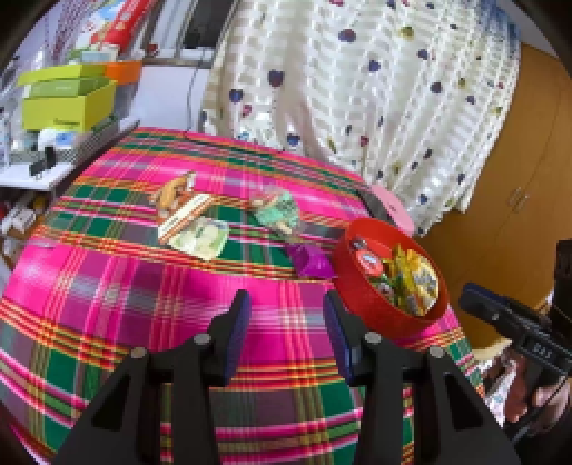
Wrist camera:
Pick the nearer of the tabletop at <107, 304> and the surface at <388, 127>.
the tabletop at <107, 304>
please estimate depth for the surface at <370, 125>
714 mm
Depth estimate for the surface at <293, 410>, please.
162 mm
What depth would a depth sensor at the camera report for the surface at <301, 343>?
221 mm
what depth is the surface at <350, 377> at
63 mm
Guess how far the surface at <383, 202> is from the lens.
772 mm
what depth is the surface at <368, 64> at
521 mm
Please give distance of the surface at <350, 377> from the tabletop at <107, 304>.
232 mm
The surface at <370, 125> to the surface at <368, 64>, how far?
247 mm
